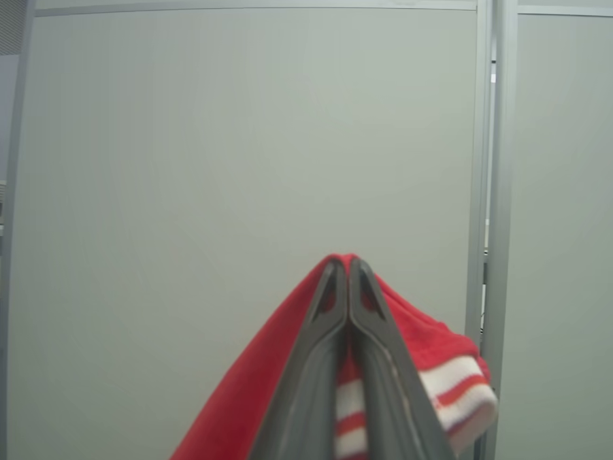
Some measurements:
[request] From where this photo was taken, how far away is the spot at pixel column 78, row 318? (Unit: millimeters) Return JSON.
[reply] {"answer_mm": 684}
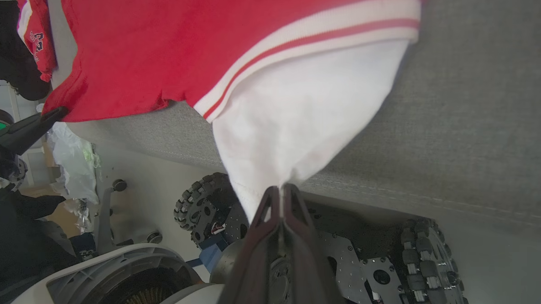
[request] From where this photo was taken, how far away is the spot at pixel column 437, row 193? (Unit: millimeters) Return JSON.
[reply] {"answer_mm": 112}
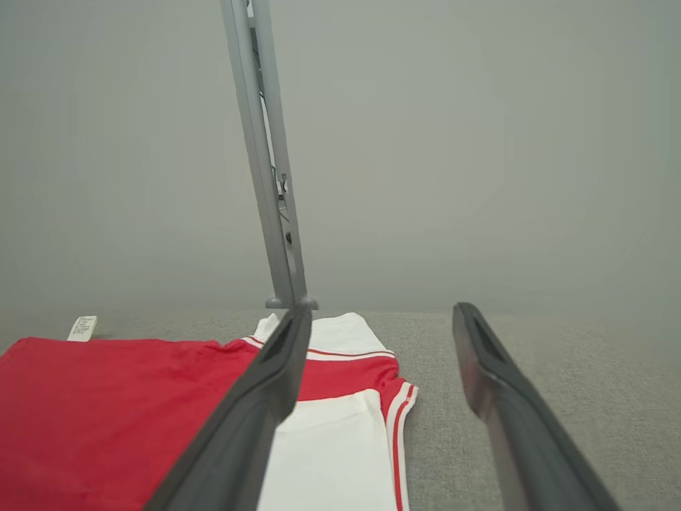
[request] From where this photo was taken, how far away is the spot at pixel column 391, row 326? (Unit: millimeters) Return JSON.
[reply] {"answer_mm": 405}
